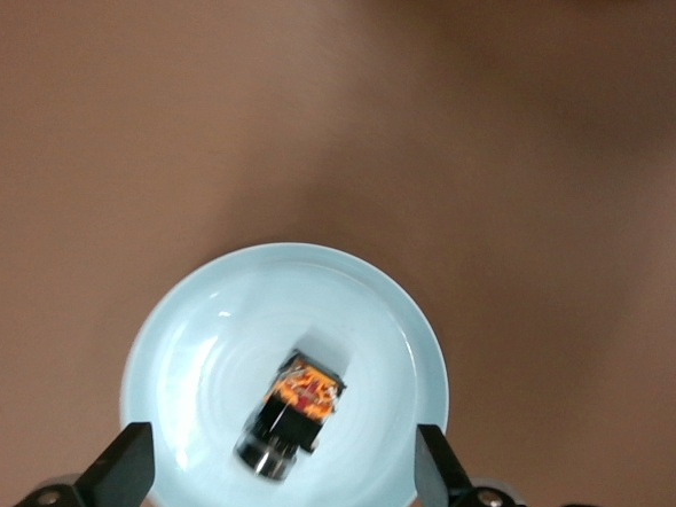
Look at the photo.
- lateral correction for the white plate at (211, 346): Left
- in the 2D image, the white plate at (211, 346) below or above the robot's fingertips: Above
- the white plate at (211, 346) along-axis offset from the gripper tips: 3.6 in
